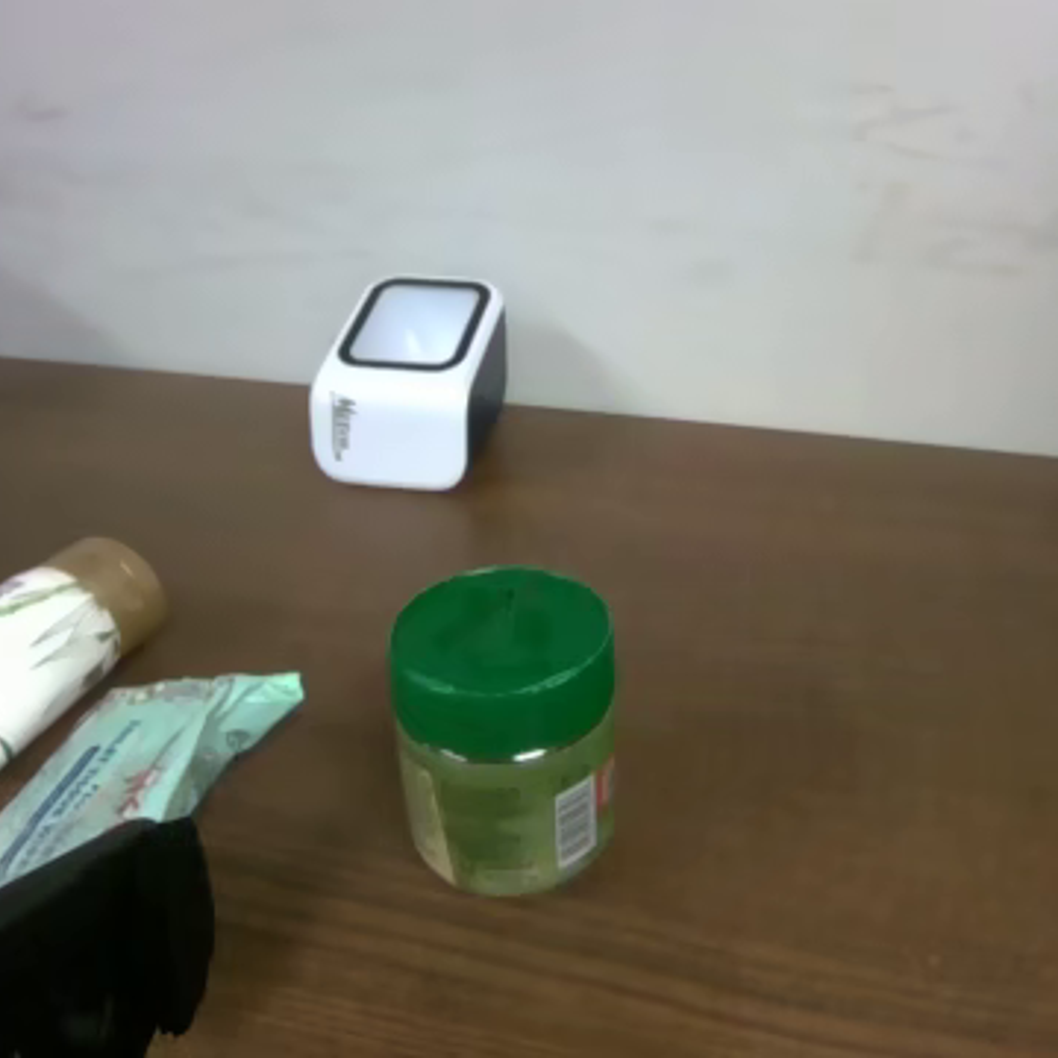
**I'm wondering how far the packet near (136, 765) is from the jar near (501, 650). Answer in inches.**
Around 4.8 in.

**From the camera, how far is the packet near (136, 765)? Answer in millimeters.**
Around 292 mm.

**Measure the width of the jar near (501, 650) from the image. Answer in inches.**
Around 2.4 in.

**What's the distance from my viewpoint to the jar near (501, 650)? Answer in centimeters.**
Around 27.4 cm.

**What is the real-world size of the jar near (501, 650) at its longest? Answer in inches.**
Around 4.0 in.

